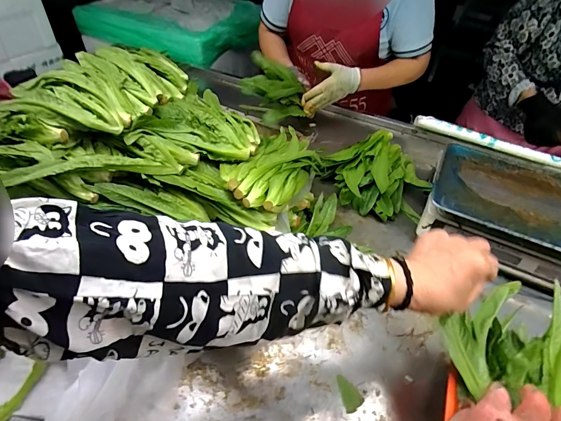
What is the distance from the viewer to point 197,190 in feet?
1.72

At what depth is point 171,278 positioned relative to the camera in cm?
25.1

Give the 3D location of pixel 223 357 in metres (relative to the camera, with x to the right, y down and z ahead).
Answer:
(-0.087, 0.226, 0.511)

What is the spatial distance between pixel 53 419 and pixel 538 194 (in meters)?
0.88

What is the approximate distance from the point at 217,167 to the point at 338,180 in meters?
0.30

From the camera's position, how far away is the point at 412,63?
878 mm

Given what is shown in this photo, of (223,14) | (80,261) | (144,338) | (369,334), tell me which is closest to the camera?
(80,261)

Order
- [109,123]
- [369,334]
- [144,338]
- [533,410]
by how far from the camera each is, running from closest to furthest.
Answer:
[144,338], [533,410], [109,123], [369,334]

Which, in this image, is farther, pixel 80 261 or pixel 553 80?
pixel 553 80

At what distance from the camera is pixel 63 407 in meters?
0.41

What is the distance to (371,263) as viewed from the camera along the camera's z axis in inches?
13.47

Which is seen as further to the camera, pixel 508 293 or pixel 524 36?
pixel 524 36

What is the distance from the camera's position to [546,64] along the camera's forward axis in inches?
34.99

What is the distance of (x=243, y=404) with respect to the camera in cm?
47.2

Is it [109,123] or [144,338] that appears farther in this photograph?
[109,123]

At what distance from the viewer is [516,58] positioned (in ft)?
3.02

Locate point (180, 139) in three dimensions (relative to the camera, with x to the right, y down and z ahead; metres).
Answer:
(-0.167, -0.118, 0.557)

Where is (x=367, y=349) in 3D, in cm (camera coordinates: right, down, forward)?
(14.0, 22.4, 53.5)

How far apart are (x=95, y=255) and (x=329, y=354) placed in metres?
0.42

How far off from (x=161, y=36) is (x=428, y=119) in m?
0.89

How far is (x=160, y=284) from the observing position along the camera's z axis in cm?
24.3

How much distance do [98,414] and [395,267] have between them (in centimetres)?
41.0

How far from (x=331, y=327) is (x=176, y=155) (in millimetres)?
383
